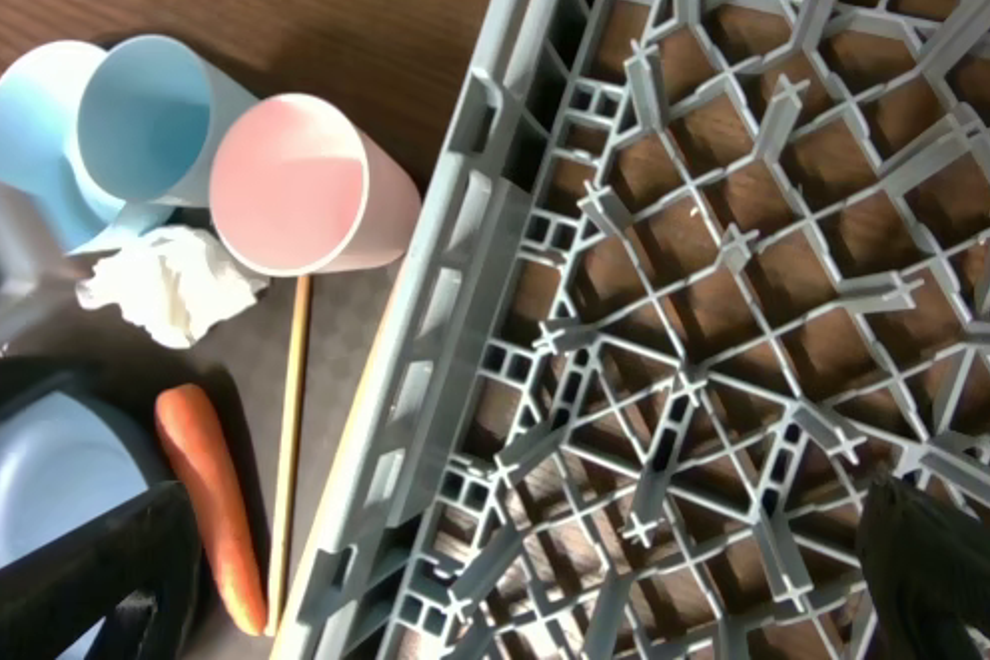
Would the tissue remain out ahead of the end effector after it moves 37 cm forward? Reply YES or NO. NO
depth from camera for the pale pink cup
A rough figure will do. 32 cm
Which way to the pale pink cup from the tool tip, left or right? Left
